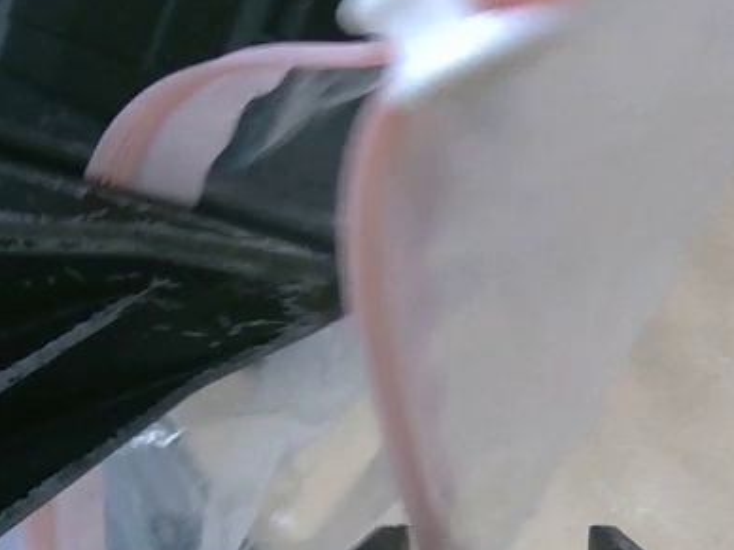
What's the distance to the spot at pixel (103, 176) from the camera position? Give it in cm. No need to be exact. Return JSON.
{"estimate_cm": 11}

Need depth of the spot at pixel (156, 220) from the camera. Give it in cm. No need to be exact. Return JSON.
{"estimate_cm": 11}

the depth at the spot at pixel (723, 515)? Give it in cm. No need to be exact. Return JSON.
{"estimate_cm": 29}

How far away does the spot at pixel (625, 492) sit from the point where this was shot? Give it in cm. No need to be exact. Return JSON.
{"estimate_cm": 32}

